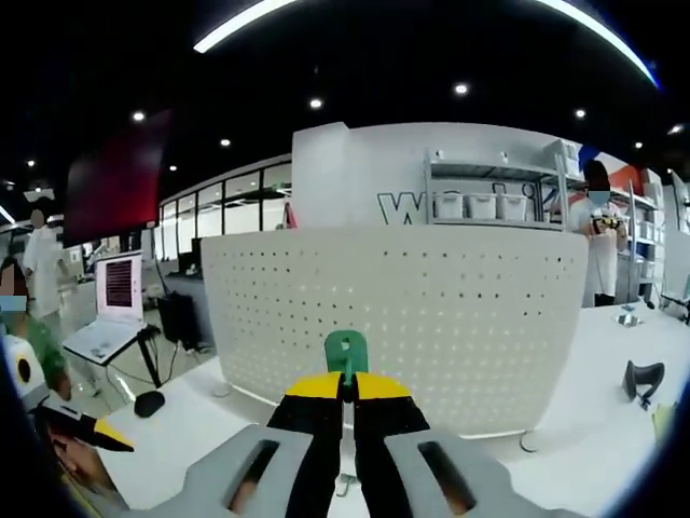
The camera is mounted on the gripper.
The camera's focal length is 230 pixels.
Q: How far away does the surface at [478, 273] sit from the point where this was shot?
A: Roughly 26.3 cm from the viewpoint.
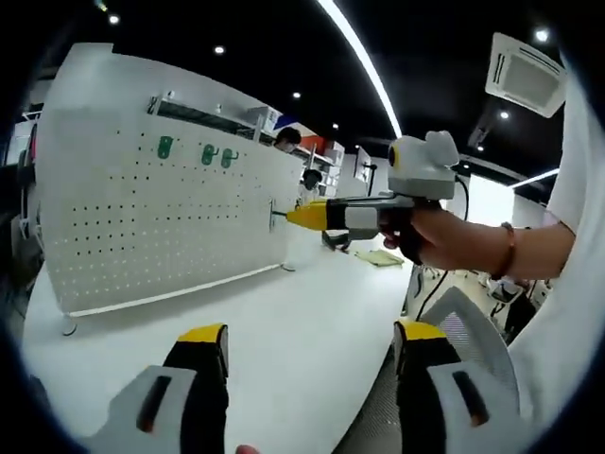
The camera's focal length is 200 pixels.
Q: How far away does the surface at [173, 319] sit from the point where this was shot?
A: Roughly 29.6 cm from the viewpoint.
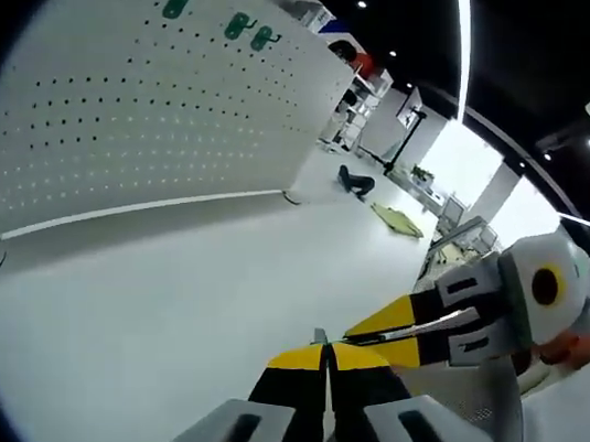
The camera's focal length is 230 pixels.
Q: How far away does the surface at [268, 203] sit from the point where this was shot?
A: Roughly 55.2 cm from the viewpoint.
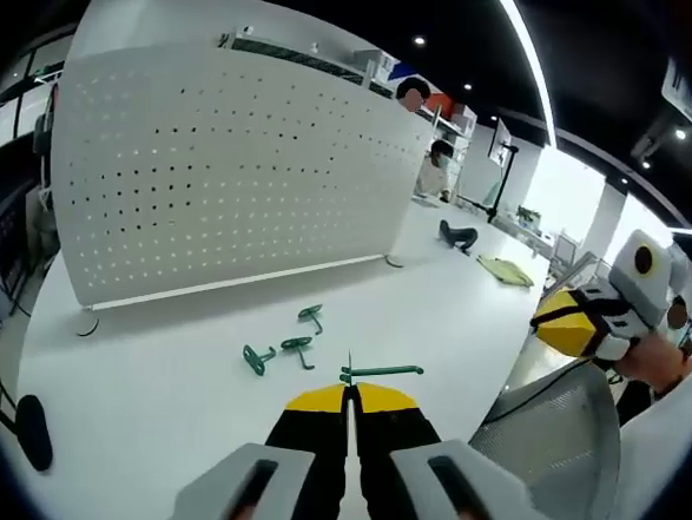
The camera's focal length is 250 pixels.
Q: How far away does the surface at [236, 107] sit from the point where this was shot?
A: Roughly 26.3 cm from the viewpoint.
